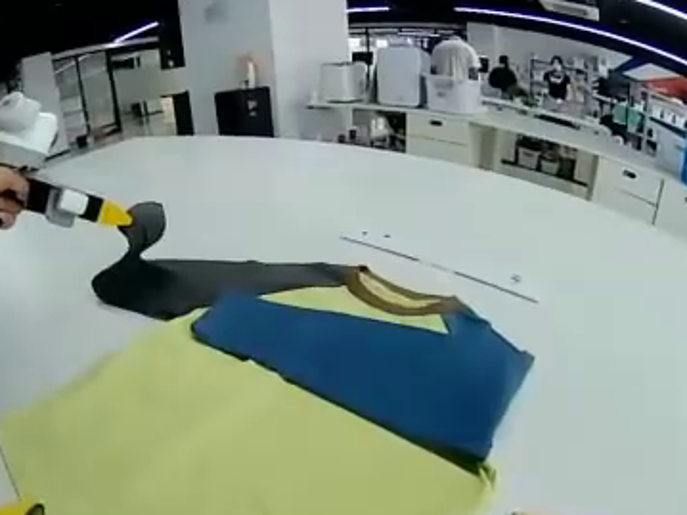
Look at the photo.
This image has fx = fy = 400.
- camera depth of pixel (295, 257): 0.543 m
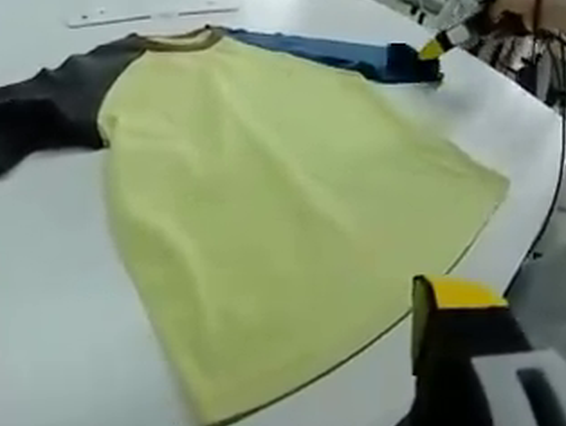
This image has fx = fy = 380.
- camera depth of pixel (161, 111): 0.325 m
